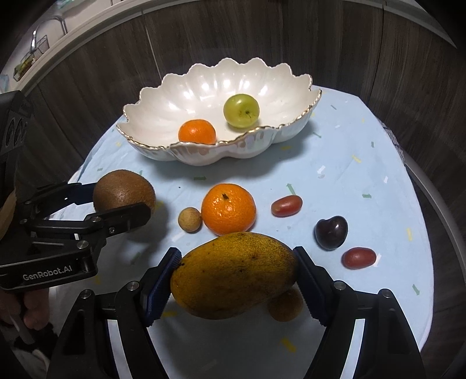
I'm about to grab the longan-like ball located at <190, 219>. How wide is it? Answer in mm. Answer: 23
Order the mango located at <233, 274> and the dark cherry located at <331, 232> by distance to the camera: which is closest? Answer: mango
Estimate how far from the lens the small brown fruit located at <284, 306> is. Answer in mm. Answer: 102
